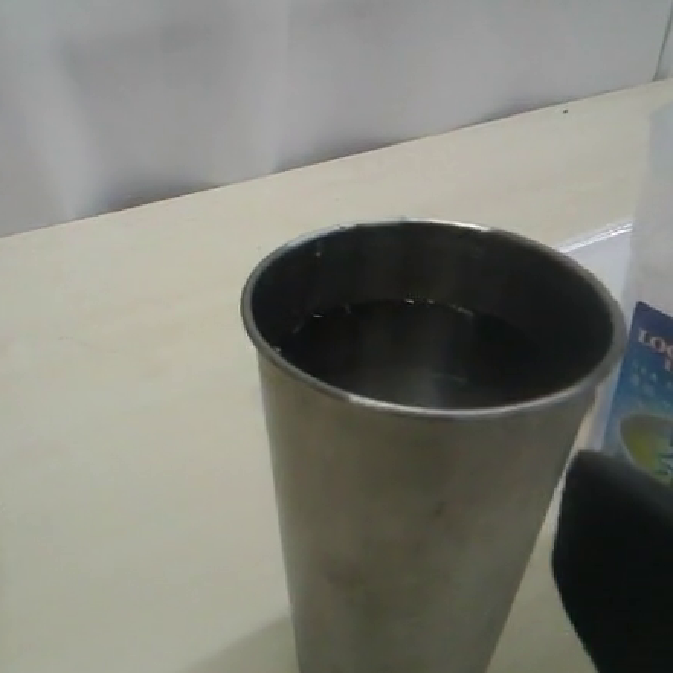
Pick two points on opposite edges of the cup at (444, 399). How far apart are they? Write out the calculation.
Actual size ≈ 13.1 cm
Edges: (416, 221), (488, 666)
Size in pixels = √((488 - 416)² + (666 - 221)²) = 451 px
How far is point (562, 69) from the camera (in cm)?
73.7
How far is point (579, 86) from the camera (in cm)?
75.8
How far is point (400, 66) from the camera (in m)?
0.644
